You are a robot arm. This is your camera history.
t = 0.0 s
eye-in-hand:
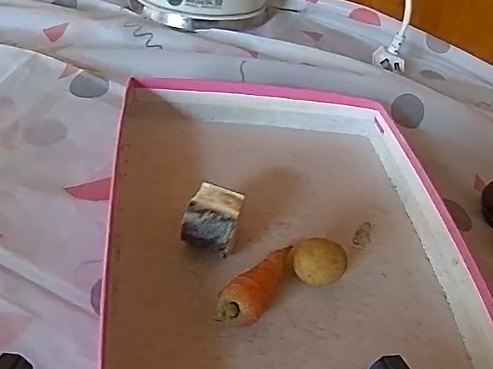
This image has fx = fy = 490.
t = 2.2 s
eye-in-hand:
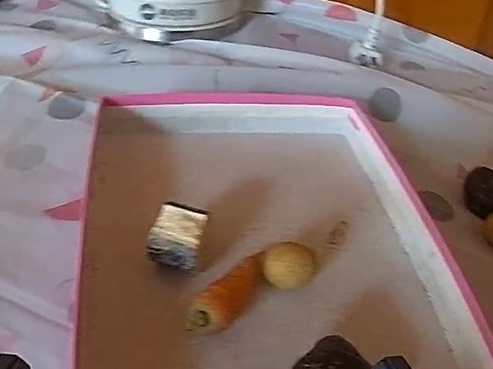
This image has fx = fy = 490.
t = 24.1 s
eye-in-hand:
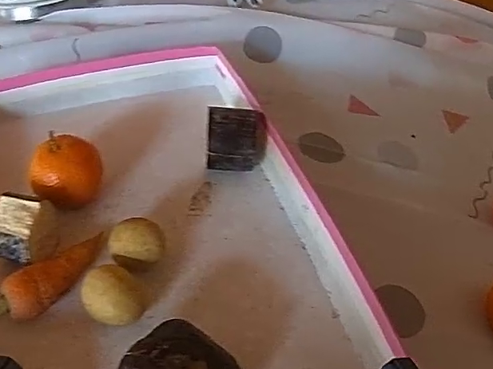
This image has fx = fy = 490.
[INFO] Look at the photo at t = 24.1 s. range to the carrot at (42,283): 21 centimetres
